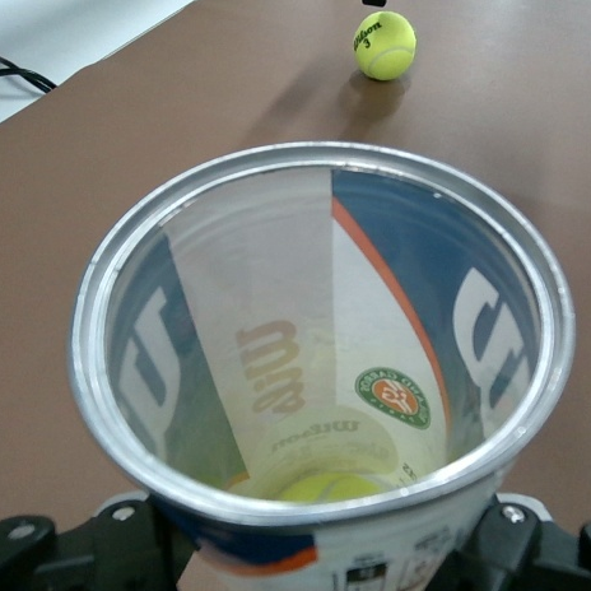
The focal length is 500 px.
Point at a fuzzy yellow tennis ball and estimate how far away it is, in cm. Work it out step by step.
Position in the image: (386, 36)
Edge pixels: (385, 12), (385, 79)
Apparent span = 79 - 12 = 67 px
True span: about 6.5 cm
Depth = focal length * true span / apparent span = 500 * 6.5 / 67 = 48.5 cm
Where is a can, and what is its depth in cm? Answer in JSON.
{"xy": [321, 352], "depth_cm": 18.2}
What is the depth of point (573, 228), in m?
0.400
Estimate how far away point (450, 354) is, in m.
0.157
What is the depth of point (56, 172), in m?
0.409
